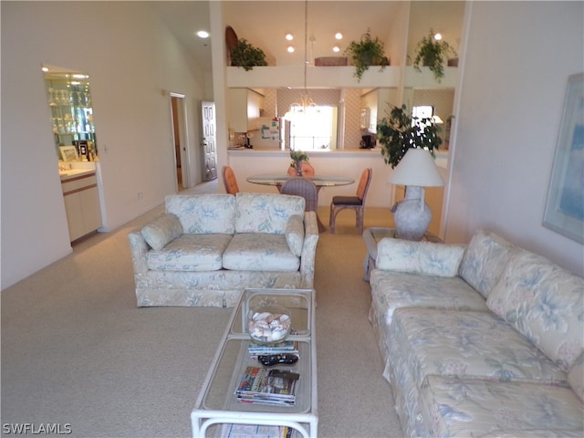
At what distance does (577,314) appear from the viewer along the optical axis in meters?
1.48

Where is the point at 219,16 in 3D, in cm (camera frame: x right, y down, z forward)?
(-106, -296, 525)

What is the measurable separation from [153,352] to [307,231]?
1.38 metres

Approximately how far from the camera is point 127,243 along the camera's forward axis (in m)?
4.43

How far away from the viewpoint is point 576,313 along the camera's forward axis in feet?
4.86

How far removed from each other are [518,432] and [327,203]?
5326mm

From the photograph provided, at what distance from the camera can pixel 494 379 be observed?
144 centimetres

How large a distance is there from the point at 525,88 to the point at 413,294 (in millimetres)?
1599

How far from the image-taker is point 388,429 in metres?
1.74

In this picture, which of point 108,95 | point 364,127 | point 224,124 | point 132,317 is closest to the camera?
point 132,317

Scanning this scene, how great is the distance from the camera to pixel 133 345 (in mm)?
2385

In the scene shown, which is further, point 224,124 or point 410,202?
point 224,124

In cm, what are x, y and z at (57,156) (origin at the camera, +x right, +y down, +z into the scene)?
(-253, -67, 388)

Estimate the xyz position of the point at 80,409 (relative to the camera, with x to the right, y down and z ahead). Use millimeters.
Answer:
(-1089, 981, 1851)

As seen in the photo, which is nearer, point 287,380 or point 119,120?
point 287,380

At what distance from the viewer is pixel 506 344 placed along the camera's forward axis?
1.64m

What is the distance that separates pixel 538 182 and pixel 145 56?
18.9 feet

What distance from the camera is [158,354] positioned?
7.51ft

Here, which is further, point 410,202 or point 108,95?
point 108,95

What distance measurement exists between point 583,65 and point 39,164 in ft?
14.4

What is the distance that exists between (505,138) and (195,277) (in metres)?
2.56

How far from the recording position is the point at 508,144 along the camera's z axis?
260cm

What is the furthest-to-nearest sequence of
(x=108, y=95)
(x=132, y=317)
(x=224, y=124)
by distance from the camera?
(x=224, y=124) → (x=108, y=95) → (x=132, y=317)
